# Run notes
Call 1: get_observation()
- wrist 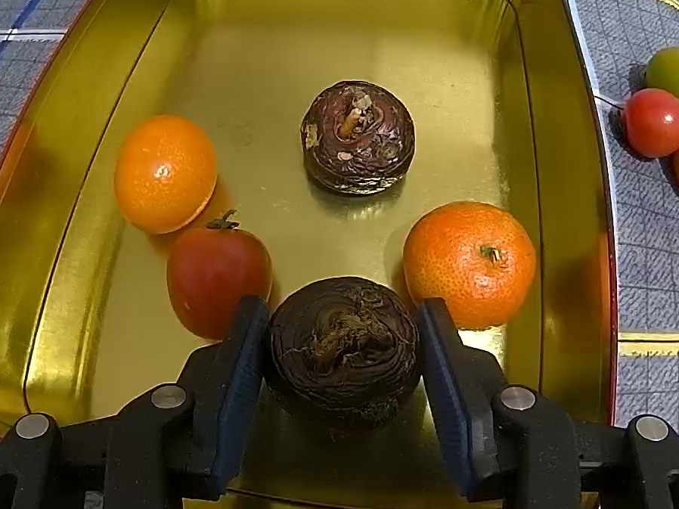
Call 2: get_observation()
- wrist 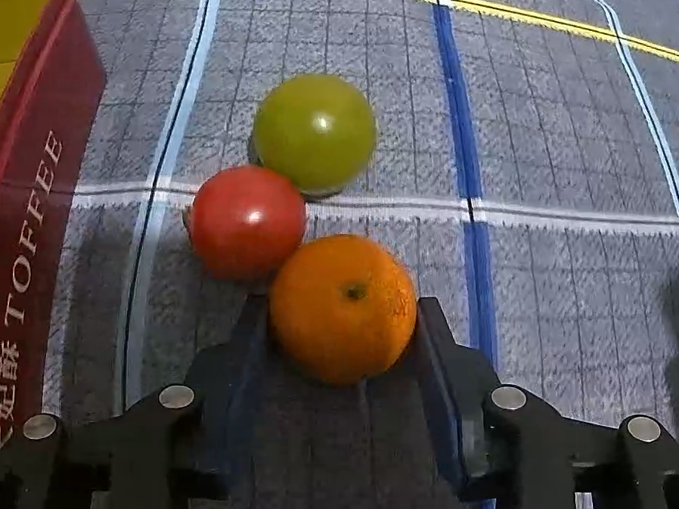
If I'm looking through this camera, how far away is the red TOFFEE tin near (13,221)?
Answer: 10.3 centimeters.
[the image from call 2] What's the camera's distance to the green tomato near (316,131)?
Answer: 12.4 centimeters.
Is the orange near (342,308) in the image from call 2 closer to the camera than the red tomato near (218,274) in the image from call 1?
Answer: Yes.
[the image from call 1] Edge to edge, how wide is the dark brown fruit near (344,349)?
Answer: 3.3 centimeters.
